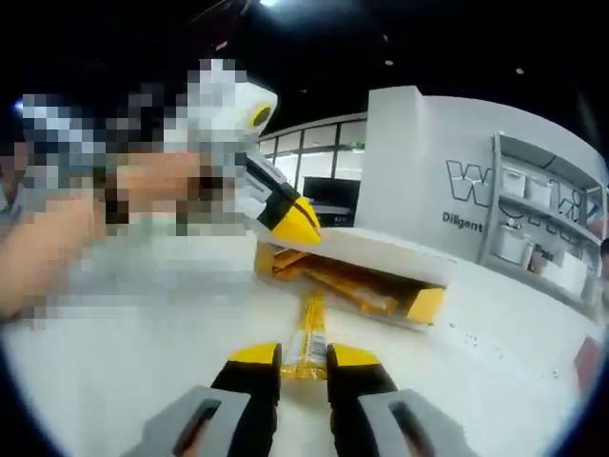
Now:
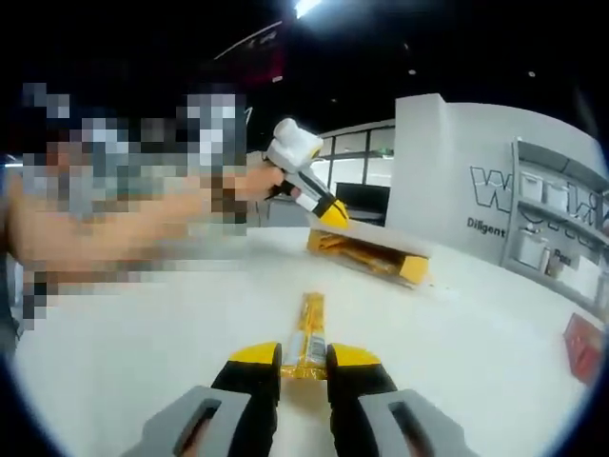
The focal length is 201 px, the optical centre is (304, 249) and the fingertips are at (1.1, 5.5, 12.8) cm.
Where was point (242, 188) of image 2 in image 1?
[129, 189]
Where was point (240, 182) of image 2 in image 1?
[125, 177]
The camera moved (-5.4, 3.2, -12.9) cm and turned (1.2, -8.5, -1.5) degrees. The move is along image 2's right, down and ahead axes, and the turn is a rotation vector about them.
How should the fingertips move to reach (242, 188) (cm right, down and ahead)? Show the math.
Match in image 1: (129, 189)
Lens distortion: too large to triangulate
Estimated depth ≈ 30.5 cm
Right of the camera ≈ -10.2 cm
Down from the camera ≈ -9.9 cm
From the fingertips = (right, down, depth) - fingertips = (-10.2, -9.9, 30.5) - (1.1, 5.5, 12.8) = (-11.3, -15.4, 17.7) cm
Between the fingers? no
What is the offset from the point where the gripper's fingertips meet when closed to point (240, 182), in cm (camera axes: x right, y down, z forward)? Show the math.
Match in image 1: (125, 177)
Lens distortion: too large to triangulate
Estimated depth ≈ 29.9 cm
Right of the camera ≈ -10.4 cm
Down from the camera ≈ -10.9 cm
From the fingertips = (right, down, depth) - fingertips = (-10.4, -10.9, 29.9) - (1.1, 5.5, 12.8) = (-11.5, -16.4, 17.1) cm
Between the fingers? no
